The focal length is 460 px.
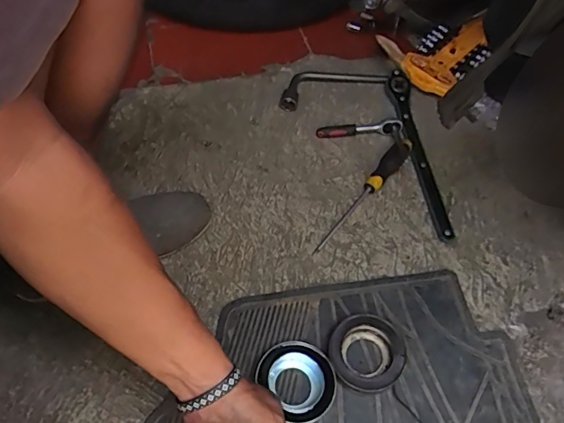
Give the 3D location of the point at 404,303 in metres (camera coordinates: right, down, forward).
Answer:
(0.169, 0.126, 0.632)

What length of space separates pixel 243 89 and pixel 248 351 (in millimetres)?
499

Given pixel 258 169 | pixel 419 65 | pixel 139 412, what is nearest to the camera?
pixel 139 412

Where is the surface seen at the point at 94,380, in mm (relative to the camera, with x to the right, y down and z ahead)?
(-223, 201, 544)

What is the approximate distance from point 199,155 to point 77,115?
0.35 meters

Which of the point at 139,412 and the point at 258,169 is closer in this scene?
the point at 139,412

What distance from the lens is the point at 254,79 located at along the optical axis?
87.5cm

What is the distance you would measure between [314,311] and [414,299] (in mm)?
142

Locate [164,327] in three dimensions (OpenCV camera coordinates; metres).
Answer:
(-0.097, 0.096, 0.379)

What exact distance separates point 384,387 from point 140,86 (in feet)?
2.18

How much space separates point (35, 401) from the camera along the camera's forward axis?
1.709 feet

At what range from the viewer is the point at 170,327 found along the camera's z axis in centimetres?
38.2

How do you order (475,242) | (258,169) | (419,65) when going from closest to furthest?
(475,242)
(258,169)
(419,65)

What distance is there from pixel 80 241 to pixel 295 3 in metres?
0.69

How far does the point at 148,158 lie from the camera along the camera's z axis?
75.5 centimetres

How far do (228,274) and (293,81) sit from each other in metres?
0.40

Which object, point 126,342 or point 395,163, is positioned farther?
point 395,163

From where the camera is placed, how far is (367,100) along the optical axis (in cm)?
82.7

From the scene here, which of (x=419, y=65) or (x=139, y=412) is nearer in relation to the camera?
(x=139, y=412)

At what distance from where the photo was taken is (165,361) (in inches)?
15.33

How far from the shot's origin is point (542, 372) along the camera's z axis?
598mm

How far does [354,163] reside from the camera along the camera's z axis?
0.78m

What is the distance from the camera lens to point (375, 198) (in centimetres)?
73.1
